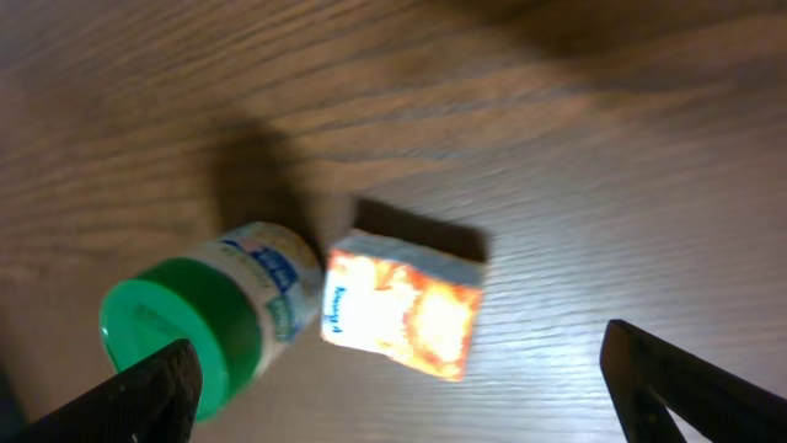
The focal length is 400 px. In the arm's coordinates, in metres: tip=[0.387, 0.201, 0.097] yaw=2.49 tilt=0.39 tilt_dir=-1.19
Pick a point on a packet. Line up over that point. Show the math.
Packet: at (402, 288)
Spot straight below the gripper: (464, 244)
Error right in the picture: about -0.021 m
Error up in the picture: about -0.014 m
Picture right, in the arm's axes = (cos(yaw), sin(yaw)) = (cos(2.49), sin(2.49)) = (-0.795, 0.606)
Picture up, in the arm's axes = (-sin(yaw), cos(yaw)) = (-0.606, -0.795)
Move = error right * picture right + error up * picture up = -0.021 * (-0.795, 0.606) + (-0.014) * (-0.606, -0.795) = (0.025, -0.002) m
Target = tip + move = (0.387, 0.201) + (0.025, -0.002) = (0.412, 0.199) m
Distance to move = sqrt(0.025^2 + (-0.002)^2) = 0.025 m
Lined up to begin with (within 0.02 m)? 0.025 >= 0.02, so no
